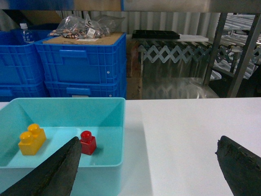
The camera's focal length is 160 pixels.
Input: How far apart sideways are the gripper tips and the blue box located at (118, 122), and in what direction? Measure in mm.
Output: 59 millimetres left to line up with the blue box located at (118, 122).
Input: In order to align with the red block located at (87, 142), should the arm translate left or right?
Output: Should be left.
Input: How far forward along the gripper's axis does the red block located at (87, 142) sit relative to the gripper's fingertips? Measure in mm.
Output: 212 millimetres from the fingertips.
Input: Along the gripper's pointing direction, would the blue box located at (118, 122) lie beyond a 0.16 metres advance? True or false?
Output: True
